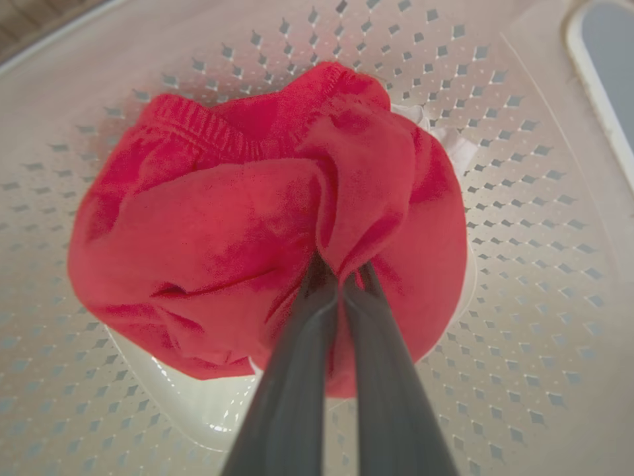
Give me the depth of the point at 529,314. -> 19.6 centimetres.
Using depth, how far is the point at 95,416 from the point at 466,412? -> 21.1 centimetres.
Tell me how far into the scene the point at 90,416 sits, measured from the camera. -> 18.9 centimetres.
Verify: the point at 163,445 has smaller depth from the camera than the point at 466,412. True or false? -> False.
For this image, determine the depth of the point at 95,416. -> 19.2 centimetres.
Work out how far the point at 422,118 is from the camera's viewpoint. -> 20.4 centimetres.
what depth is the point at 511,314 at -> 21.1 centimetres.
